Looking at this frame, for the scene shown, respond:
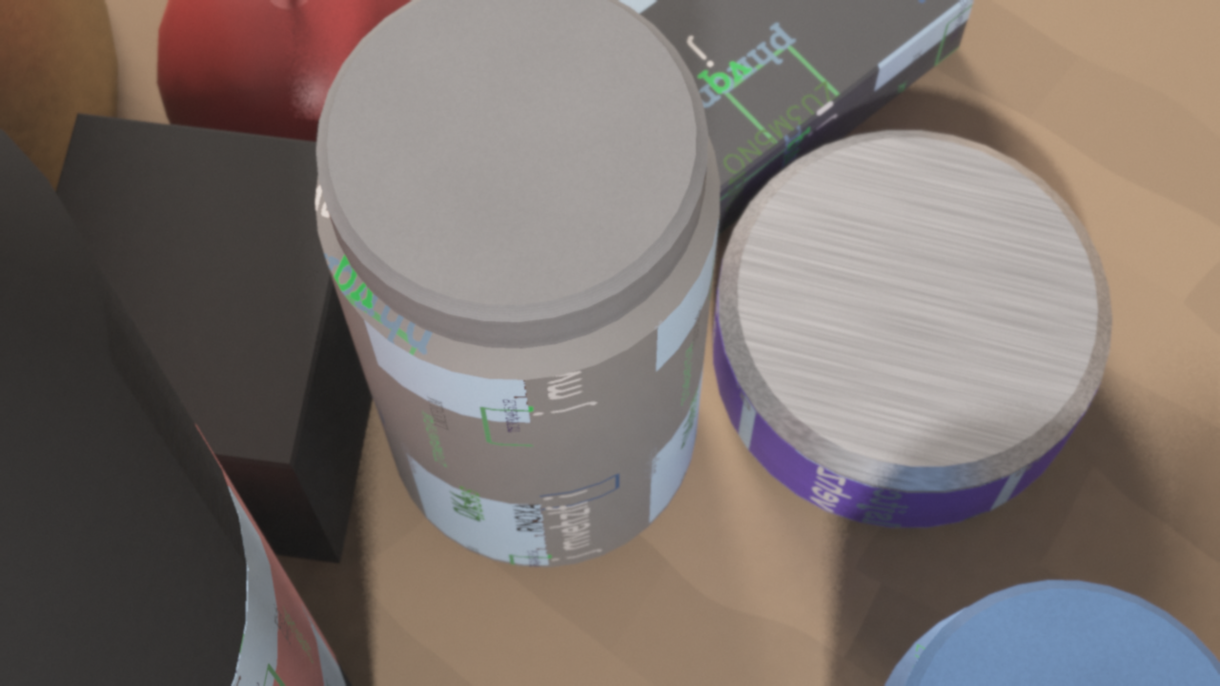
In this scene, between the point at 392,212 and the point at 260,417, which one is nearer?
the point at 392,212

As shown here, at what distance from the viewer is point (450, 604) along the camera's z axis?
1.398 ft

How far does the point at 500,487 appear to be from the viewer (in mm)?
372

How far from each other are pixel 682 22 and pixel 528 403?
0.154 meters

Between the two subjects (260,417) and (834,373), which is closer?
(260,417)

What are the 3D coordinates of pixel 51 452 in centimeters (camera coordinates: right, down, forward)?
(-5.4, 1.1, 18.8)

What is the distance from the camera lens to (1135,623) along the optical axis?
1.054 feet

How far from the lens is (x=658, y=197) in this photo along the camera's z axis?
30.8cm

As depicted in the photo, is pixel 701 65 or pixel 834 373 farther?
pixel 701 65

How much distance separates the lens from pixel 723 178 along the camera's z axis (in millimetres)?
437

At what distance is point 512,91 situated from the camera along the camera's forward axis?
0.316 metres

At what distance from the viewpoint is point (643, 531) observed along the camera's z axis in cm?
43.2

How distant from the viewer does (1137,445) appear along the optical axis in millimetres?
439

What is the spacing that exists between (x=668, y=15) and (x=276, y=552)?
0.153 meters

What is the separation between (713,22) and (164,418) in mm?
254

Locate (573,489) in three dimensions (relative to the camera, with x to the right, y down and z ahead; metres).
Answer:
(-0.007, 0.028, 0.375)

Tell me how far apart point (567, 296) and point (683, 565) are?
0.141 meters
